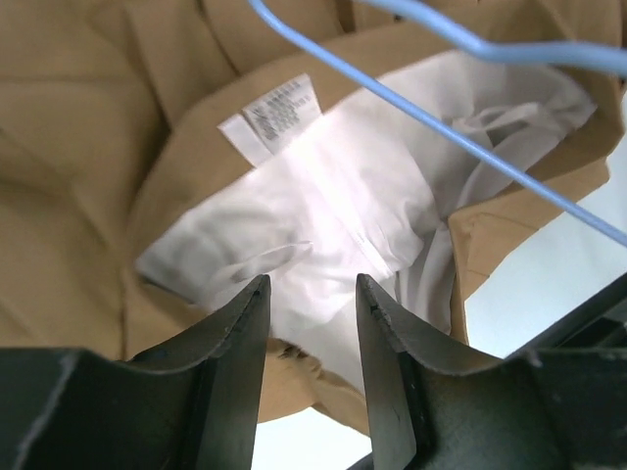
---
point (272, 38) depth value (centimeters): 19.0
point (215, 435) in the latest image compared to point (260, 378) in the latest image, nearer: point (215, 435) in the latest image
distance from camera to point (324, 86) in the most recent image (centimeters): 17.2
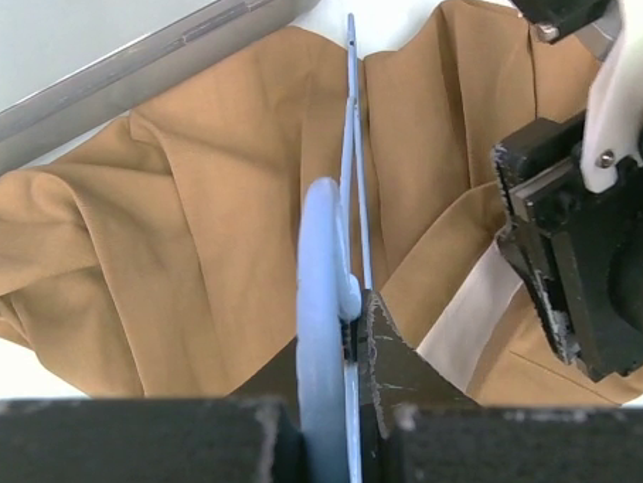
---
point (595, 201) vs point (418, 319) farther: point (418, 319)
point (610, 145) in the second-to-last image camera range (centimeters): 15.8
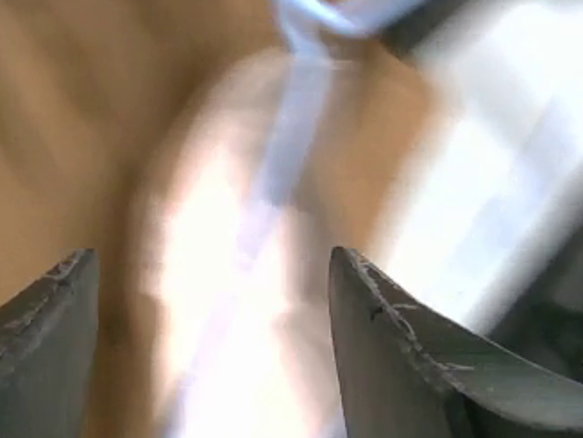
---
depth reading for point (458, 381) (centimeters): 8.3
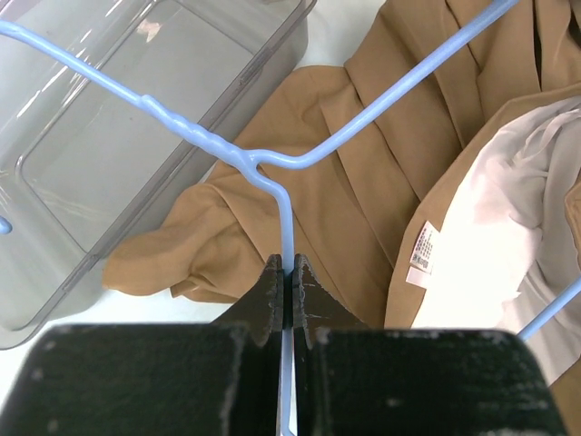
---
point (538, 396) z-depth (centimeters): 3.1
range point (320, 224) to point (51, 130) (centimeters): 36.4
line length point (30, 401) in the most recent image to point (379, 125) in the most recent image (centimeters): 31.6
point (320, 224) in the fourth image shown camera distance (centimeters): 31.1
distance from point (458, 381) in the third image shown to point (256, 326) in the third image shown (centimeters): 26.2
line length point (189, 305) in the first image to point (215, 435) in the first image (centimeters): 14.9
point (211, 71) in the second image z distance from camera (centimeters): 32.9
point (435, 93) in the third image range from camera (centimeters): 44.2
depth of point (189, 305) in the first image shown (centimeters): 21.1
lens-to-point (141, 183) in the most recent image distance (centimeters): 38.8
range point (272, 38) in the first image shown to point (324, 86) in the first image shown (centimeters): 4.4
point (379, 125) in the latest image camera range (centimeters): 31.3
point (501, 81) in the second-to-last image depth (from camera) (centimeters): 55.9
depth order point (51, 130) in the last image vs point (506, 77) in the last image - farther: point (51, 130) in the last image
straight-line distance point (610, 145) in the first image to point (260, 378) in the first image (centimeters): 16.8
